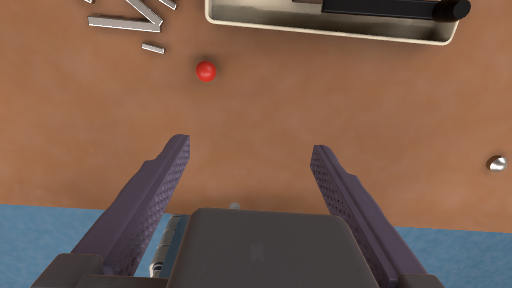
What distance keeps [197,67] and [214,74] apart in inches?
0.92

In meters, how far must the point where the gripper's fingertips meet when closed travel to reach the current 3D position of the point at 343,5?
0.193

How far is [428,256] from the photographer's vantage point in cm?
174.6

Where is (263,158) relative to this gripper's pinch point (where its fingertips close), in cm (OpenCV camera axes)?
(1.5, 1.9, 24.5)

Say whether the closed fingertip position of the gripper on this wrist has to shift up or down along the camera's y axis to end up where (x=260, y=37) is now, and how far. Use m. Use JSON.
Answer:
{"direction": "up", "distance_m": 0.147}

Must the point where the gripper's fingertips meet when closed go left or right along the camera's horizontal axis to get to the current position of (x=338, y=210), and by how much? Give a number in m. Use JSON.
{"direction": "right", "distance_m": 0.041}

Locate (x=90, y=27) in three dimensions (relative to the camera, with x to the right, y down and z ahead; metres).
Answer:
(-0.215, -0.151, 0.328)

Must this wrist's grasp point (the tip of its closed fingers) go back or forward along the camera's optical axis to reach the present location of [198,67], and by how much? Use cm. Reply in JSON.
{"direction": "forward", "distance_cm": 16.2}

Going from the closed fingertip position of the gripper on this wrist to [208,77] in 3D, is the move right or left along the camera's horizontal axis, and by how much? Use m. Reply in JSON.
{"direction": "left", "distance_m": 0.060}

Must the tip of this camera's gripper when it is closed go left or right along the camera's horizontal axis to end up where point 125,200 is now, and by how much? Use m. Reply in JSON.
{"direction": "left", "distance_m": 0.047}

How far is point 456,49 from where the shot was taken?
35.1cm

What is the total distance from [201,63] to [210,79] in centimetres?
2.3

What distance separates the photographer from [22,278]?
1732 millimetres

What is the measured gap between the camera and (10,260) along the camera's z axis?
1661 millimetres

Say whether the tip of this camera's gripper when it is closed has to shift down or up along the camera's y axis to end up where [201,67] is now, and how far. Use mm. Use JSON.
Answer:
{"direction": "up", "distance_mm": 104}

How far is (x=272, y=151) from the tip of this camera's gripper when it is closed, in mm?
242

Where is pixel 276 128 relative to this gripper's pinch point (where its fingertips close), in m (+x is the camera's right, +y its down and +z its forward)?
(0.035, -0.029, 0.224)

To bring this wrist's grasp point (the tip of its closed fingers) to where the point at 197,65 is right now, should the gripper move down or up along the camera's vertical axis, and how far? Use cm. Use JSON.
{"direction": "up", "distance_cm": 10.8}

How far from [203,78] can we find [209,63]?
2.1cm

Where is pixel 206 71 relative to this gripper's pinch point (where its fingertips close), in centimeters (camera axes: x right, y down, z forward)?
(-6.1, -9.9, 16.0)
